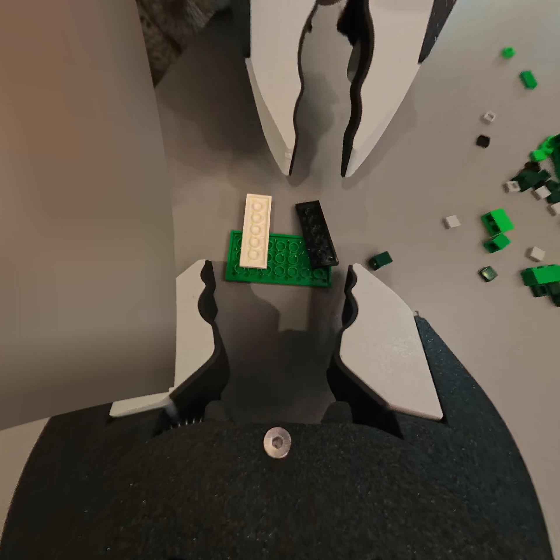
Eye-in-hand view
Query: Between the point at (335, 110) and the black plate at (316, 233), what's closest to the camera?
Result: black plate at (316, 233)
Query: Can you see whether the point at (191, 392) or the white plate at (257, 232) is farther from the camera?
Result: white plate at (257, 232)
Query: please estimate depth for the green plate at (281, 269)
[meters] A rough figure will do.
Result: 0.15
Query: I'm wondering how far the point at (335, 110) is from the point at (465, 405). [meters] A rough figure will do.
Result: 0.20
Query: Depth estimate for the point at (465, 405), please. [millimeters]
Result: 60
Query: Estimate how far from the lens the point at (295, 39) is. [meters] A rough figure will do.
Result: 0.10
